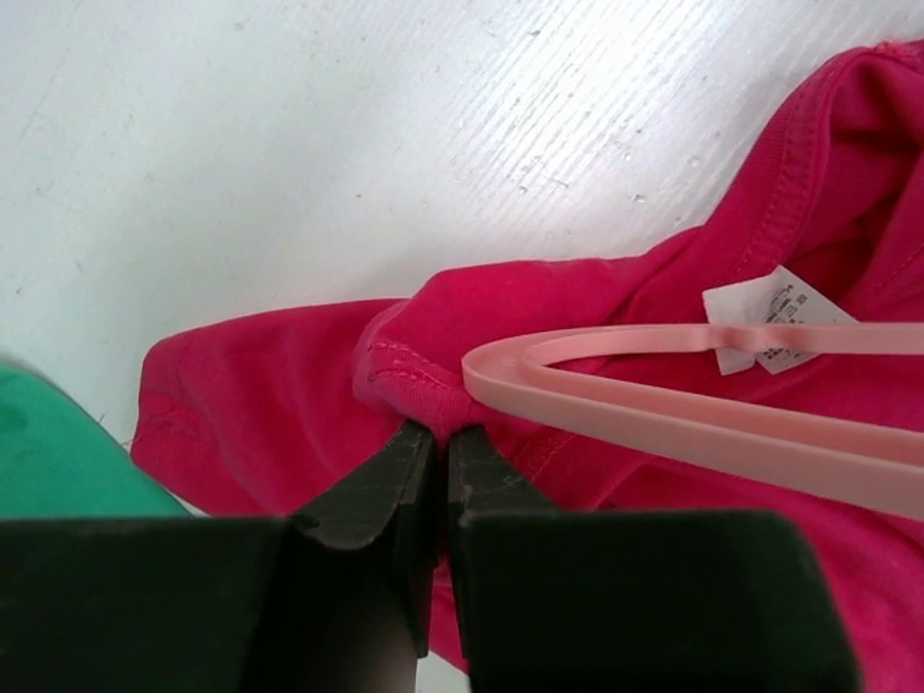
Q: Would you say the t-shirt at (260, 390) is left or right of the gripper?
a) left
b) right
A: a
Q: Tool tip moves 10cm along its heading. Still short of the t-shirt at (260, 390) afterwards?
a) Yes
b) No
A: b
